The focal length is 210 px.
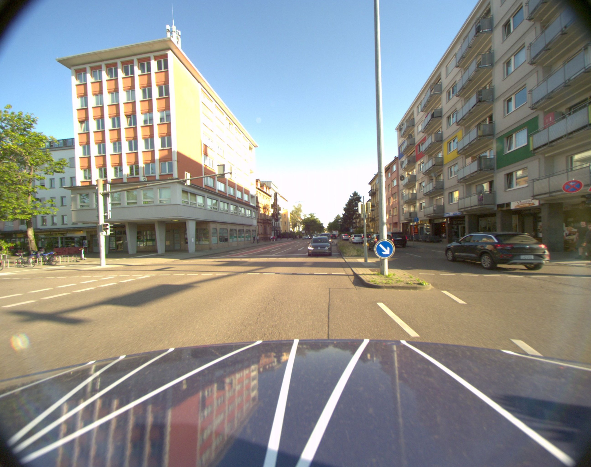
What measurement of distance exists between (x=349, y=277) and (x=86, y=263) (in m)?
23.9

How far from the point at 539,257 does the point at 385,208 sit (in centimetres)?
4451

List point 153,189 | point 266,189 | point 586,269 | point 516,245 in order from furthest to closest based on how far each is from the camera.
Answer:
point 266,189 → point 153,189 → point 586,269 → point 516,245

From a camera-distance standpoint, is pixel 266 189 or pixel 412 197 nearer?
pixel 412 197

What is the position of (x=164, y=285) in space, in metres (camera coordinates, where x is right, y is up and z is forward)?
(-4.87, -1.85, 7.66)

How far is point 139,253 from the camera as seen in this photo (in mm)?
26398

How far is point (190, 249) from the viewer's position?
24.7 meters

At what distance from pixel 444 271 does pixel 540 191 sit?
393 inches

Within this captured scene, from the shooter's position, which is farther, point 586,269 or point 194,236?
point 194,236

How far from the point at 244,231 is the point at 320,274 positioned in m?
34.0

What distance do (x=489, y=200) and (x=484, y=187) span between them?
137 cm

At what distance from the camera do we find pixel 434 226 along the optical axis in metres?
27.4

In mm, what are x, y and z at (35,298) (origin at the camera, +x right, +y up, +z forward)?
(-8395, -2006, 6664)

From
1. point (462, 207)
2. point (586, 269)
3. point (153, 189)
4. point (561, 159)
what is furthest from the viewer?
point (153, 189)

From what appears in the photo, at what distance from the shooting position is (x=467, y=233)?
67.5ft

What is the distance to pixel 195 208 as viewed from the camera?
2512 cm

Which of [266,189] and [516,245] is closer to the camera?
[516,245]

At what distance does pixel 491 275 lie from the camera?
8138mm

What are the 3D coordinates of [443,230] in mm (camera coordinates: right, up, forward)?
(19410, 744, 27419)

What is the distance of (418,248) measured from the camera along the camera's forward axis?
21.4 meters

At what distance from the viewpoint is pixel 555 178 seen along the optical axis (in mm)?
11448

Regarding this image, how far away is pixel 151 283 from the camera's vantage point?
8244 millimetres

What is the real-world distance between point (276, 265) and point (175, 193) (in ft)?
54.8
